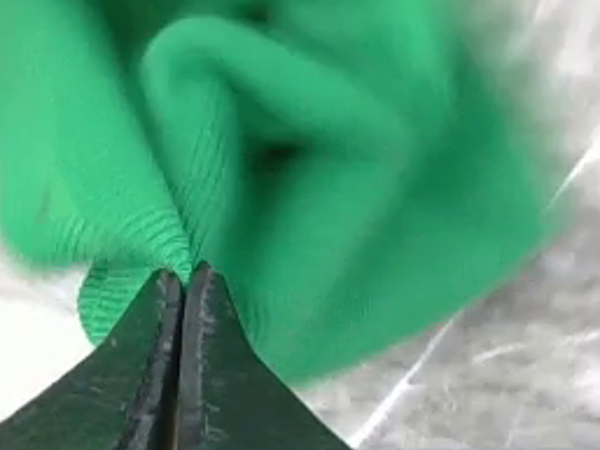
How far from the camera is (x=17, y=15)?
0.265 m

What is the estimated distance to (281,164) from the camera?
0.866ft

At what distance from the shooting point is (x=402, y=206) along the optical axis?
0.280 meters

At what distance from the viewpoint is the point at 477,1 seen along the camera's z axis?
291 millimetres

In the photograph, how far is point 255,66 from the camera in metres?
0.251

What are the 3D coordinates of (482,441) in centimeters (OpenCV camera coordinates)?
(5.5, 6.6, 28.7)

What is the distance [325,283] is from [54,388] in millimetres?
168

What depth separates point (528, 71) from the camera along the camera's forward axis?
290 millimetres

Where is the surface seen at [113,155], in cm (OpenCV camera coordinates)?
(-4.7, -1.8, 22.6)

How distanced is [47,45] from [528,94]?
147 mm

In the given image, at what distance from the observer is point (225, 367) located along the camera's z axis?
0.335ft

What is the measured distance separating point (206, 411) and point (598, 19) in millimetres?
238

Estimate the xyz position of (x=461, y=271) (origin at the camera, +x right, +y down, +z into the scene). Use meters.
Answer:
(0.048, 0.014, 0.284)

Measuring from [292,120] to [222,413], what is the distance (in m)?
0.175

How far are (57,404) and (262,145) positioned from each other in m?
0.178

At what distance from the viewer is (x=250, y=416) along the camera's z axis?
8.8cm

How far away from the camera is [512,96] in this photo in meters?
0.289
